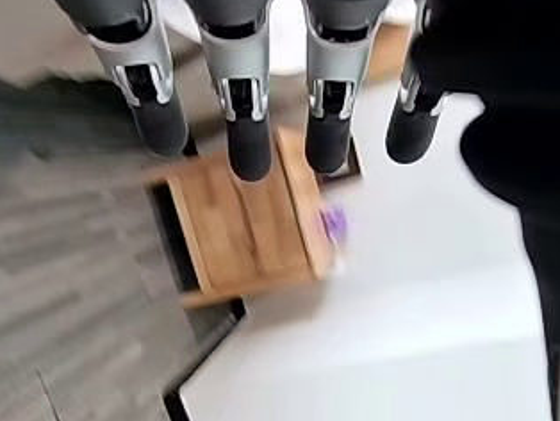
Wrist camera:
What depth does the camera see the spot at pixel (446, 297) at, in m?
1.460 m
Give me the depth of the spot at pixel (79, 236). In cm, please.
117.0 cm
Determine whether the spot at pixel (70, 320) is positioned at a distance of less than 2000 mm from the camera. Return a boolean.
true
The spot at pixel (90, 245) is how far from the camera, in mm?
1194 mm
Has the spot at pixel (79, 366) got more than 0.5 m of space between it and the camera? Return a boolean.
true
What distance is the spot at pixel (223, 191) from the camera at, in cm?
141.7 cm
